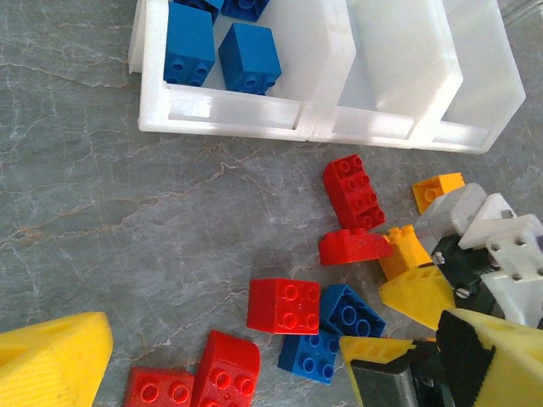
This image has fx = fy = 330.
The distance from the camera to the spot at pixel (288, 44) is 24.8 centimeters.
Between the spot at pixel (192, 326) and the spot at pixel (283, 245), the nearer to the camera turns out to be the spot at pixel (192, 326).
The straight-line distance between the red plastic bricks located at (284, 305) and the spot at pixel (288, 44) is 18.7 centimeters.
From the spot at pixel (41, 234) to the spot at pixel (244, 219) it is 12.3 centimeters.
